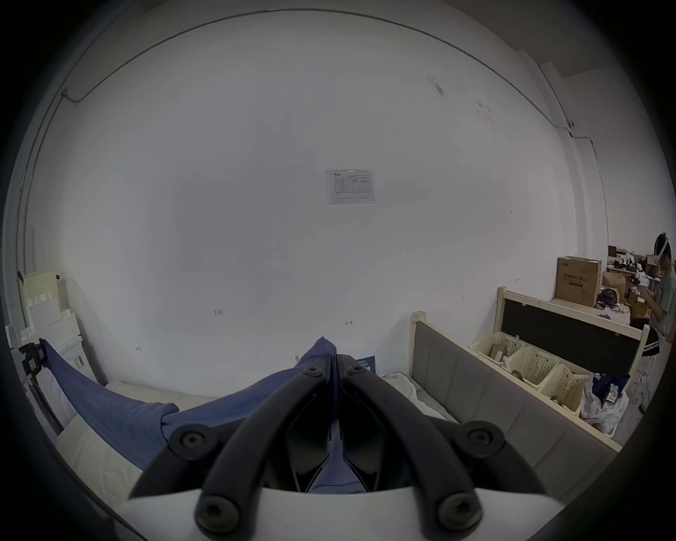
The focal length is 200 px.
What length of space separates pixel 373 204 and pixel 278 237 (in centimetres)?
45.9

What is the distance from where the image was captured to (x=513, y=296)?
104.2 cm

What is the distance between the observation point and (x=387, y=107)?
0.840m

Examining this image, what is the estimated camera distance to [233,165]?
2.438 ft

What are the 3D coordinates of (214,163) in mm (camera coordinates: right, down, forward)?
(-571, -497, 719)

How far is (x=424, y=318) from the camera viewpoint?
3.010 feet

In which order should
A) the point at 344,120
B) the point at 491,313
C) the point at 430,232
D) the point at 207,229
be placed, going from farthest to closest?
the point at 491,313 > the point at 430,232 > the point at 344,120 > the point at 207,229

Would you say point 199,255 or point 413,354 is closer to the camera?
point 199,255

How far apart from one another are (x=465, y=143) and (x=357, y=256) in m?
1.076

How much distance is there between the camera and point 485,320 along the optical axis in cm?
115.9

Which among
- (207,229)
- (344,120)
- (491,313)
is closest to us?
(207,229)

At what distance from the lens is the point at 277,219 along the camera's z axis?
0.821m

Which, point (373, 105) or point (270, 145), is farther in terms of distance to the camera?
point (373, 105)

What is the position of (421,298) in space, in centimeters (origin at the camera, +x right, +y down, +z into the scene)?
(44.5, 14.5, 100.9)

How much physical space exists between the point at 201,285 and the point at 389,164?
3.528ft

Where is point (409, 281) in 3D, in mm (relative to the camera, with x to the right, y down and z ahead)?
(363, 55, 982)

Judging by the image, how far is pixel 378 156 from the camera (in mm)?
872

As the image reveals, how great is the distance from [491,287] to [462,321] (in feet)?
1.138

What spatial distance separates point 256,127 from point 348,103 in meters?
0.486

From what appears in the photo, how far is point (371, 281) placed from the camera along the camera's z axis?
941mm

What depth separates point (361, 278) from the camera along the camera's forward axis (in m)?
0.929

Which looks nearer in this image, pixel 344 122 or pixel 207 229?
pixel 207 229

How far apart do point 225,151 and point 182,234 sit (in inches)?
16.89
